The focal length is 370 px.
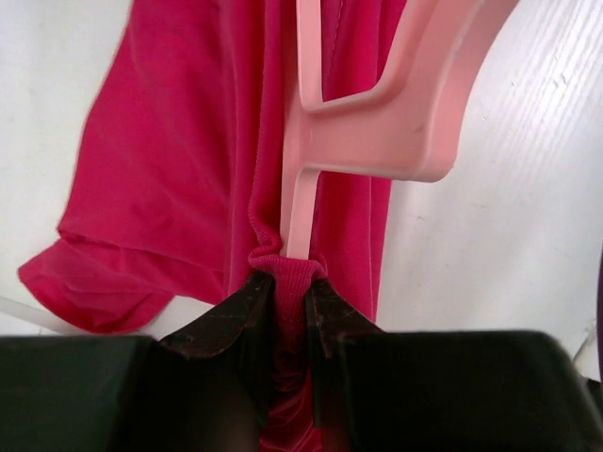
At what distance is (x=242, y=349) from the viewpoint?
71mm

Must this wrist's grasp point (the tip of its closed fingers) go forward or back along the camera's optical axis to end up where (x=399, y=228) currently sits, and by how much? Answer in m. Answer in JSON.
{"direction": "forward", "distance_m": 0.120}

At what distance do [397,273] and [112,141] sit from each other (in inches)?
9.35

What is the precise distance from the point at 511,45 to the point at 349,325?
0.227 m

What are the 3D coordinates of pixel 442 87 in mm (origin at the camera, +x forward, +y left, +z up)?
(76, -29, 30)

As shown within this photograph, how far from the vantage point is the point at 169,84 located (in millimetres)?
242

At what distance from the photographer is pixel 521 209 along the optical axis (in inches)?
9.81

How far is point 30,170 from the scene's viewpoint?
316 mm

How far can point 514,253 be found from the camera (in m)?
0.259

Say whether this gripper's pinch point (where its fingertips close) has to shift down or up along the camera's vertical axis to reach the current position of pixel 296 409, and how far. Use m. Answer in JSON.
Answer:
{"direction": "down", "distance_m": 0.039}

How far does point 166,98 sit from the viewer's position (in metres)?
0.246

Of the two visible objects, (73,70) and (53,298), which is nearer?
(73,70)

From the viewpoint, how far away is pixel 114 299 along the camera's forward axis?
0.323 m

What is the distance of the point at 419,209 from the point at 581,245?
110 millimetres

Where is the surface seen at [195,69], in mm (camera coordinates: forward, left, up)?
(239, 71, 106)

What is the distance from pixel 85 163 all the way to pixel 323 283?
26.1cm

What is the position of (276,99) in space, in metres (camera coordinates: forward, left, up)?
(0.141, 0.011, 0.051)

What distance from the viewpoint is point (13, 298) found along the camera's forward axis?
0.361m

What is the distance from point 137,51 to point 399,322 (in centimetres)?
27.1

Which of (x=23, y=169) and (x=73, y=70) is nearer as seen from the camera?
(x=73, y=70)

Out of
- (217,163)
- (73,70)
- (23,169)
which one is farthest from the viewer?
(23,169)

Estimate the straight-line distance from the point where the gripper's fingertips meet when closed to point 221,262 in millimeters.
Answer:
142

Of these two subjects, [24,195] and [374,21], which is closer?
[374,21]

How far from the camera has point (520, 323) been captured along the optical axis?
27.2 cm

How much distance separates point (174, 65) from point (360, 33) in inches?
5.05

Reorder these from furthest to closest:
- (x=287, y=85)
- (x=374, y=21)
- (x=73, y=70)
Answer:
(x=73, y=70) > (x=374, y=21) > (x=287, y=85)

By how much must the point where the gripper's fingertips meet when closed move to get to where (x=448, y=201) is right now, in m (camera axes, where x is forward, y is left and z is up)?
(0.108, -0.107, 0.037)
